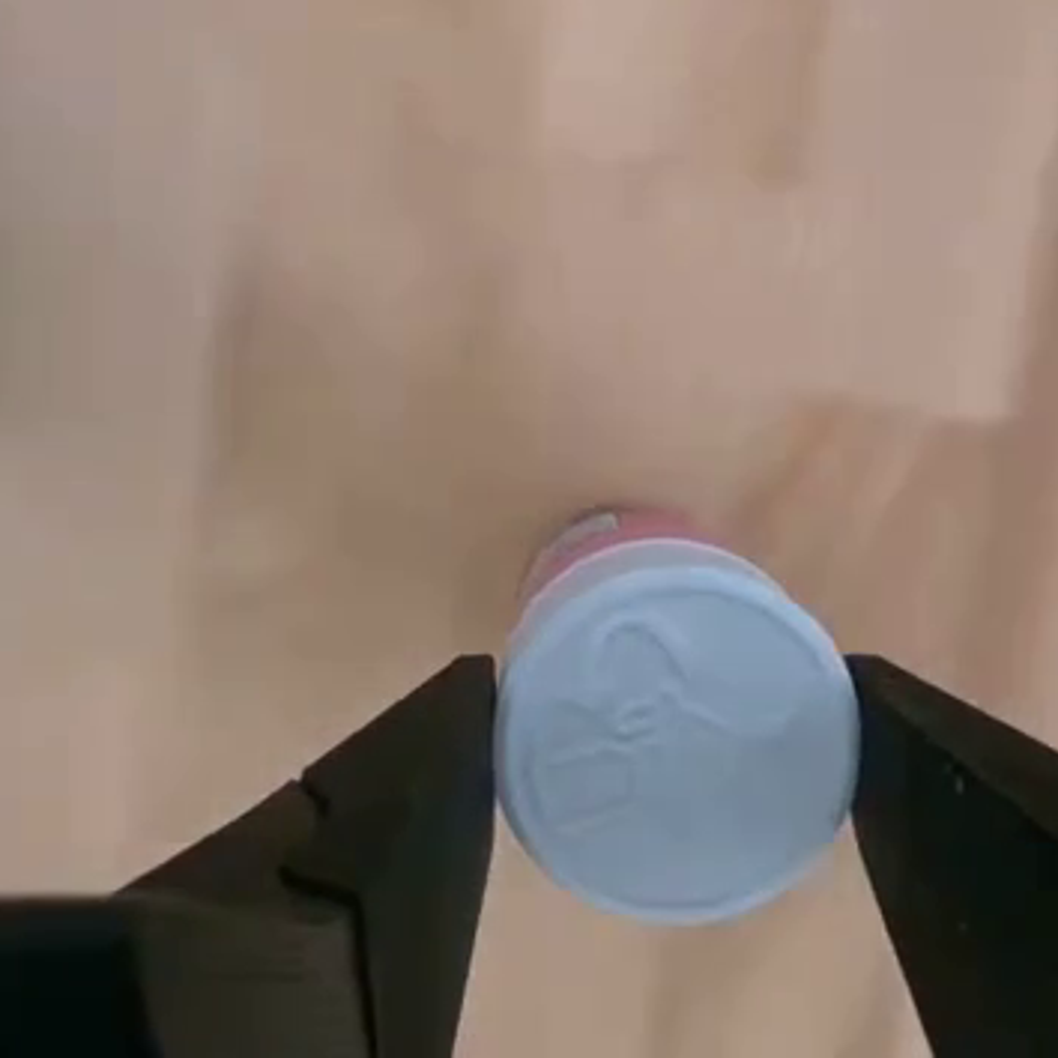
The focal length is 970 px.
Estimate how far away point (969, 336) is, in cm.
16.8
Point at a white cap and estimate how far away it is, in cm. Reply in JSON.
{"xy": [676, 715], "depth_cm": 9.1}
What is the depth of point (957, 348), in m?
0.168
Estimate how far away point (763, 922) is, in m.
0.179
